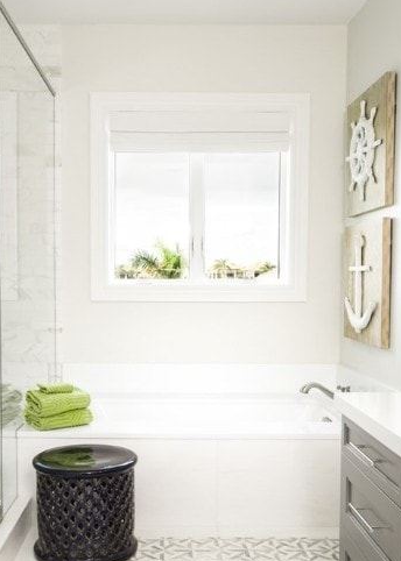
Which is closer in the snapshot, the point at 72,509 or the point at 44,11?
the point at 72,509

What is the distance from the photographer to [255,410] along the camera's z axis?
3.87 m

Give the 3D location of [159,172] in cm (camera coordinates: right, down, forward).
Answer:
(-25, -64, 409)

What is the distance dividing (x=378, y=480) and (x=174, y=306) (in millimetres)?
2287

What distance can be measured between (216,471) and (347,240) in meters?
1.55

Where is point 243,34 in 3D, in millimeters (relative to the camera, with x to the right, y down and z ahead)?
(240, -1409, 4006)

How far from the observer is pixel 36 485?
111 inches

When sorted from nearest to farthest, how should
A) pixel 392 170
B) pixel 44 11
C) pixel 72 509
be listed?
pixel 72 509 → pixel 392 170 → pixel 44 11

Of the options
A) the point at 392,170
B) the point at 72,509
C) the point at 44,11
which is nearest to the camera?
the point at 72,509

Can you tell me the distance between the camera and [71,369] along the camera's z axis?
395 cm

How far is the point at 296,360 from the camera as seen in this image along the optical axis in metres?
4.03

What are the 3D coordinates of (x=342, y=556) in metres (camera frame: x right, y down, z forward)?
(0.46, 0.89, 2.16)

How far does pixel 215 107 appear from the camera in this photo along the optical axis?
400 centimetres

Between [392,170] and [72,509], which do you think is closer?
[72,509]

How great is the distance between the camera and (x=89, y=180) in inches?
156

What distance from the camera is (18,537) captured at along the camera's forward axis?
272 cm

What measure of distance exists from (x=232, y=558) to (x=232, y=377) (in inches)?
53.9

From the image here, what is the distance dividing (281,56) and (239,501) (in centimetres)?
252

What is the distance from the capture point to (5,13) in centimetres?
274

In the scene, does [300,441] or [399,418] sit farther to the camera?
[300,441]

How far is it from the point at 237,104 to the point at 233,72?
18cm

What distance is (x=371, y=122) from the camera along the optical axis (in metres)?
3.45

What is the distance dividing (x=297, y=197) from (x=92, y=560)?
2.34 m
